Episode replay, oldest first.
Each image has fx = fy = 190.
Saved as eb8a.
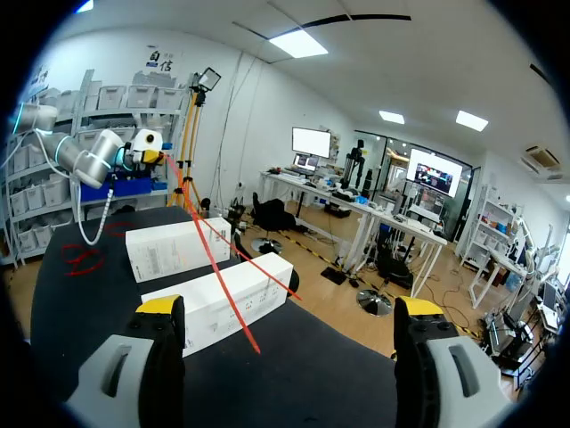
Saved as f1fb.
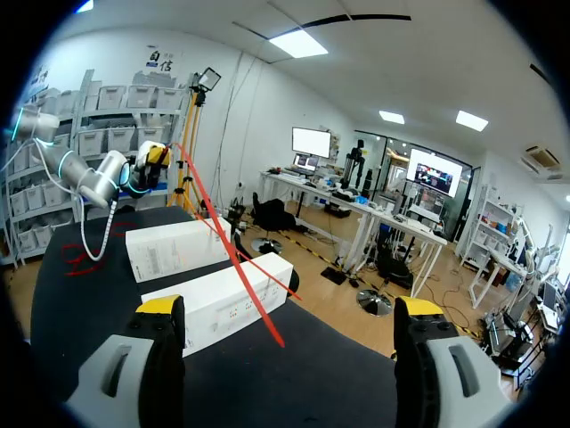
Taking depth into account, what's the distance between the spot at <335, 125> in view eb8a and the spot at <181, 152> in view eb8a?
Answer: The spot at <181, 152> in view eb8a lies at a distance from the spot at <335, 125> in view eb8a of about 4.0 meters.
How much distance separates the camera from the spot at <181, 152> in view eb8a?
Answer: Relative to the camera, the spot at <181, 152> in view eb8a sits at a depth of 1.8 meters.
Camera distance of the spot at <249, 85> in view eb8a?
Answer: Relative to the camera, the spot at <249, 85> in view eb8a sits at a depth of 2.4 meters.
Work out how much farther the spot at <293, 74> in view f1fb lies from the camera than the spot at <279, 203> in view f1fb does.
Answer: With the spot at <279, 203> in view f1fb set to zero depth, the spot at <293, 74> in view f1fb sits at 0.8 meters.
